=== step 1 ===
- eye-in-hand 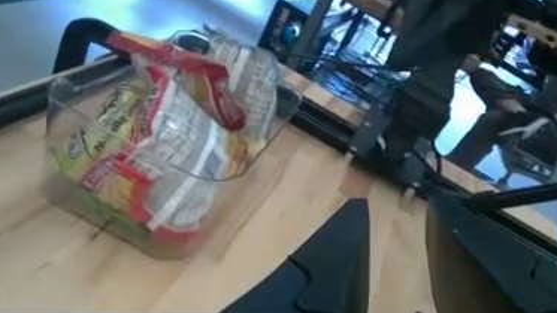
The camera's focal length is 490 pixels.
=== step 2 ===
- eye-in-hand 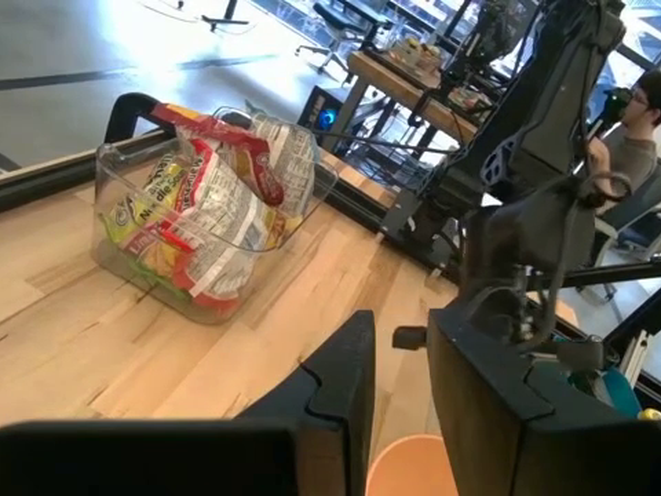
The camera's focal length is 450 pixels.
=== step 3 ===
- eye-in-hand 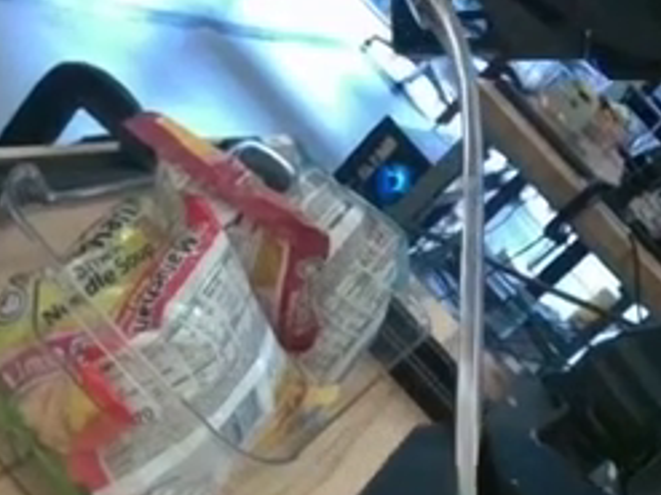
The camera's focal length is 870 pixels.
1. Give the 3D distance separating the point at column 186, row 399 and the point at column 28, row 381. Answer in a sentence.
The distance is about 7cm.
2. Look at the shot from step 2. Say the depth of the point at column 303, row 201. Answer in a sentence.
I'd say 56cm.
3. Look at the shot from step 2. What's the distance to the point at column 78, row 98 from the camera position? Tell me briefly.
Roughly 236cm.
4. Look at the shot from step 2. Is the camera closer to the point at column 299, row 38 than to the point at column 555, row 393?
no
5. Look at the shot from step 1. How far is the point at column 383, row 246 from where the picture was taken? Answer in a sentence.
It's about 60cm away.
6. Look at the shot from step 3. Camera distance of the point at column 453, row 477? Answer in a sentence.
It's about 9cm away.
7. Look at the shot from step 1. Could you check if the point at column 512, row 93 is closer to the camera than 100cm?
no
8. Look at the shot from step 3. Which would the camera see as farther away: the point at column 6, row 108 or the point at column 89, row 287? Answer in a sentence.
My answer is the point at column 6, row 108.
